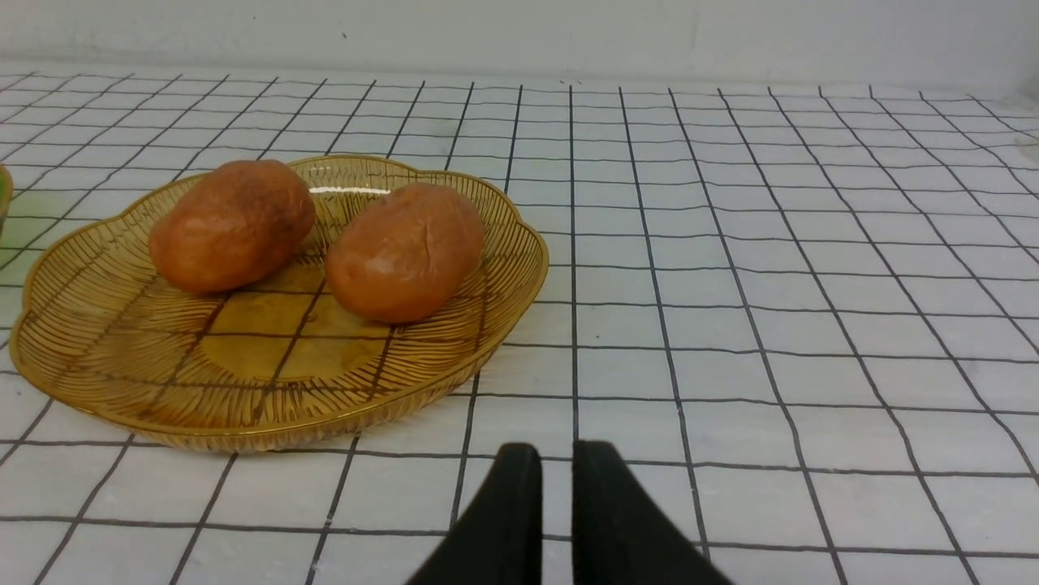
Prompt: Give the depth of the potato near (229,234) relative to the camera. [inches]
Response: 14.9

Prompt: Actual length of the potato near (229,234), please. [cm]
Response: 8.9

